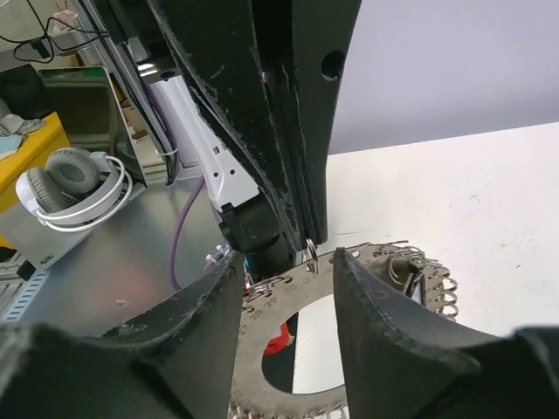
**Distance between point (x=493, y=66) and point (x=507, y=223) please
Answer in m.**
Around 0.30 metres.

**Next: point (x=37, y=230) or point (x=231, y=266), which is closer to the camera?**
Point (x=231, y=266).

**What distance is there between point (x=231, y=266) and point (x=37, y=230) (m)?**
Around 0.76 metres.

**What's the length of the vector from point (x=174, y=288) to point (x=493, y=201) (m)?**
Around 0.48 metres.

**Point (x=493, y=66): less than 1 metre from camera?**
Yes.

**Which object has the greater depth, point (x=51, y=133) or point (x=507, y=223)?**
Point (x=51, y=133).

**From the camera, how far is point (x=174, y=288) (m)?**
Around 0.57 metres.

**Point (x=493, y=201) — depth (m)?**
Around 0.53 metres.

